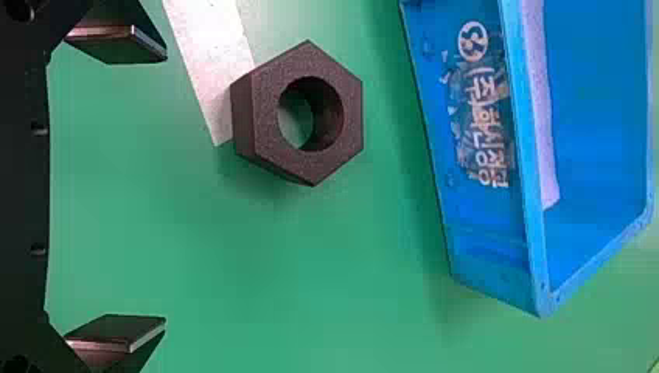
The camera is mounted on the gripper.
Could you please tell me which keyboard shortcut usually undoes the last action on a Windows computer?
Ctrl+Z.

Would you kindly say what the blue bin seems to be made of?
The blue bin seems to be made of plastic.

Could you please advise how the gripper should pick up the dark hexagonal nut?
Please line the gripper up with two opposite flat sides of the nut and close it gently.

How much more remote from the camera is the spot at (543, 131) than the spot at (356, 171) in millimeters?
114 mm

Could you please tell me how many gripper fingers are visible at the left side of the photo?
Two gripper fingers.

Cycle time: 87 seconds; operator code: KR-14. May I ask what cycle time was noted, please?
87 seconds.

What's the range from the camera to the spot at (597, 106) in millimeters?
384 mm

